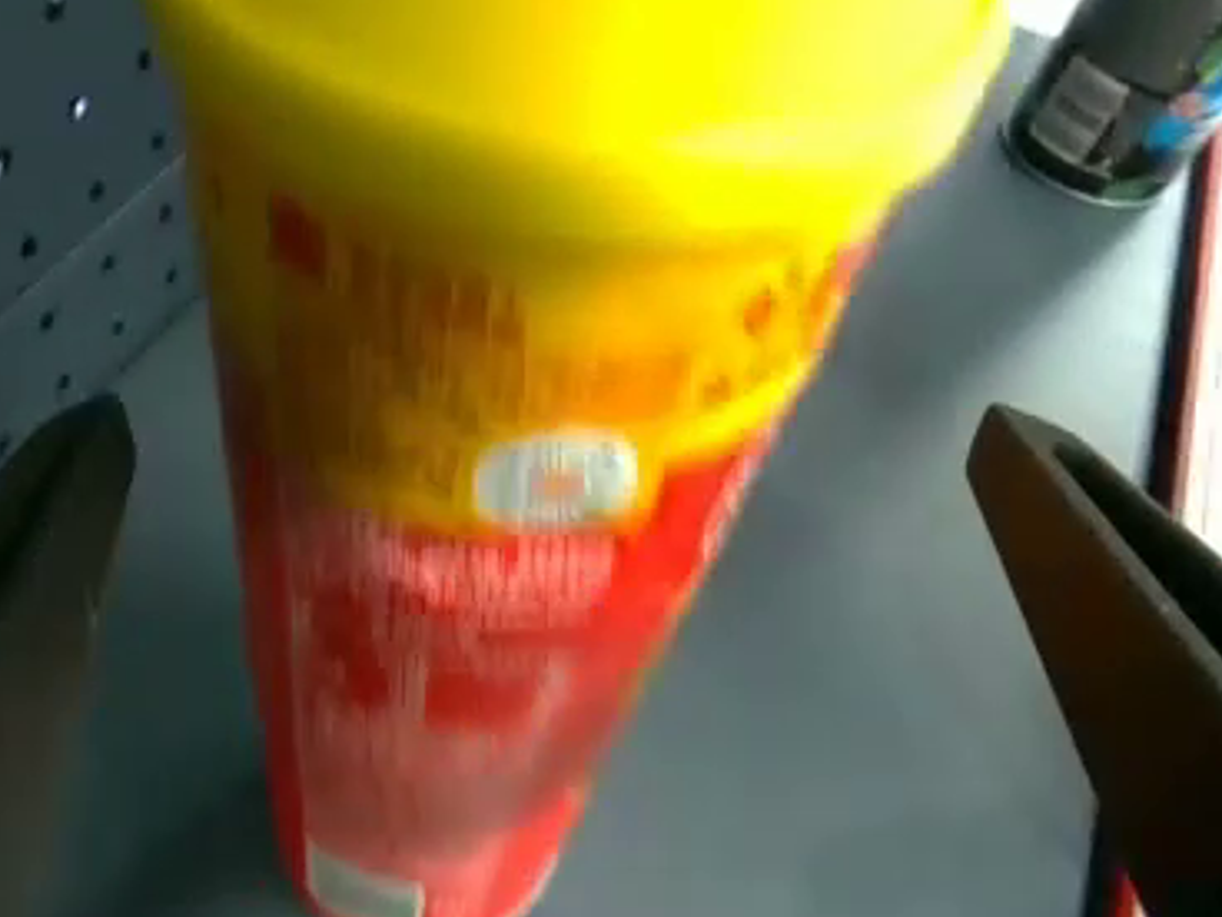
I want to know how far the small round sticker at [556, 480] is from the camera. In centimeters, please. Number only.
10.0

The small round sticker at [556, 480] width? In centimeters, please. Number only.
1.5

